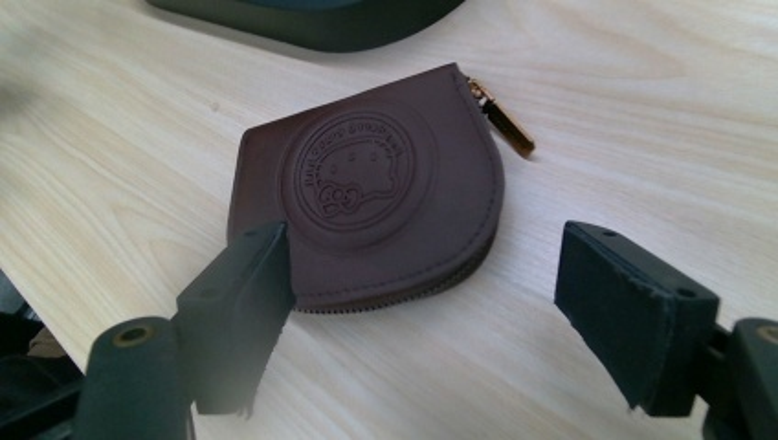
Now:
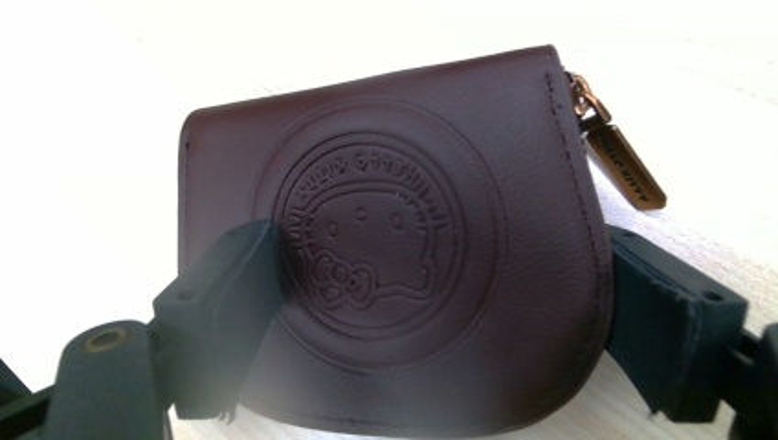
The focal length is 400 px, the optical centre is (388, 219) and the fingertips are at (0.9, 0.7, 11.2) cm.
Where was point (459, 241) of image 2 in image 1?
[410, 160]
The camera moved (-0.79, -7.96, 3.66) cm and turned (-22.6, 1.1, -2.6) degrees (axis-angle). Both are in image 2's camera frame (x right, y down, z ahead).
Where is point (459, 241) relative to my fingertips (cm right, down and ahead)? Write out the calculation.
In image 1: (410, 160)
Lens distortion: small
With the camera's turn undone = (410, 160) rotated by (22.6, -1.1, 2.6) degrees = (412, -20)
Parallax in y = -20 − 241 = -261 px
Pixels from centre = -20 − 219 = -239 px
Depth = (focal length × move down − pixels from centre × move ahead) ÷ parallax = (400 × (-7.96) − (-239) × 3.66) ÷ (-261) = (-3184 − (-874.74)) ÷ (-261) = -2309.26 ÷ (-261) = 8.8 cm
Right of the camera = (x − centre x) × depth ÷ focal length = (459 − 388) × 8.8 ÷ 400 = 1.6 cm
Down from the camera = (y − centre y) × depth ÷ focal length = (241 − 219) × 8.8 ÷ 400 = 0.5 cm
From the fingertips = (right, down, depth) − fingertips = (1.6, 0.5, 8.8) − (0.9, 0.7, 11.2) = (0.7, -0.2, -2.4) cm
Between the fingers? yes
